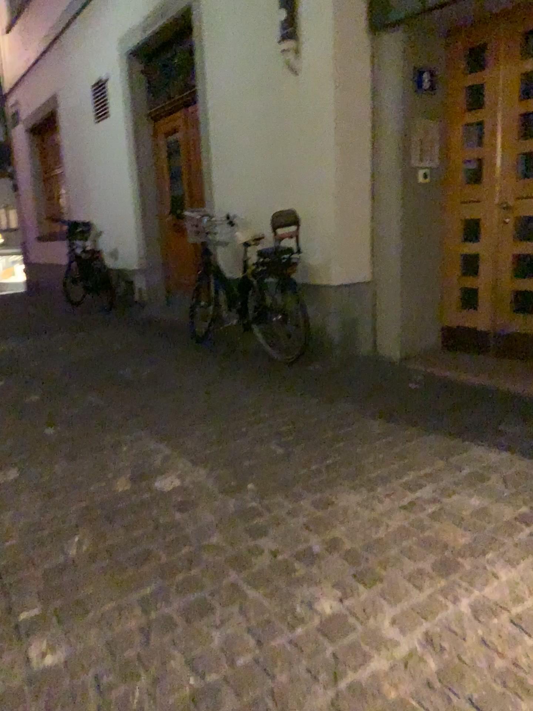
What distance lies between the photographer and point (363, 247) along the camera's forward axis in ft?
13.2

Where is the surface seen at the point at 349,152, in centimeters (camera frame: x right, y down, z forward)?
(57, -131, 394)

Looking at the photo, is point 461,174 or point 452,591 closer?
point 452,591

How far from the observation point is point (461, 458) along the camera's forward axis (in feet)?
8.51

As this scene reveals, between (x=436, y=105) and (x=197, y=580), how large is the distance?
341 centimetres

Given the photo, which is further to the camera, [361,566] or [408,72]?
[408,72]

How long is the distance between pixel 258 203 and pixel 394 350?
1608mm

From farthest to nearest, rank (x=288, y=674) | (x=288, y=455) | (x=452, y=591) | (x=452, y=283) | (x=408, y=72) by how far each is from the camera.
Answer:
(x=452, y=283) → (x=408, y=72) → (x=288, y=455) → (x=452, y=591) → (x=288, y=674)

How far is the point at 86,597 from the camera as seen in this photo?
1819 millimetres

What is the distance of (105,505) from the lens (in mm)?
2357

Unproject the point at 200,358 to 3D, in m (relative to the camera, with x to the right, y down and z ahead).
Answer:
(-0.49, 0.08, 4.37)

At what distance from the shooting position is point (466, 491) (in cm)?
231

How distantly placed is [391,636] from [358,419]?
1.58 metres

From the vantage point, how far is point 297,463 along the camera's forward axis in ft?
8.68

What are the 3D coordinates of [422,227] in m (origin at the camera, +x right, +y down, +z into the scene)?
(1.09, -0.83, 4.07)

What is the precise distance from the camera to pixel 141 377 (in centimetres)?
400

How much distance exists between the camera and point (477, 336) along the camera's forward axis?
13.2ft

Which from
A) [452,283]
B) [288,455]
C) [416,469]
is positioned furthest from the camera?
[452,283]

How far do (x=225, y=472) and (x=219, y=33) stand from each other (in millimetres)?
3832

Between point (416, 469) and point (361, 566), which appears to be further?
point (416, 469)

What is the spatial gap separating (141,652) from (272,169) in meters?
3.61

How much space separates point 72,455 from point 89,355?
1.93 metres

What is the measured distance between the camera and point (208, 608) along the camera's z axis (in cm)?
175
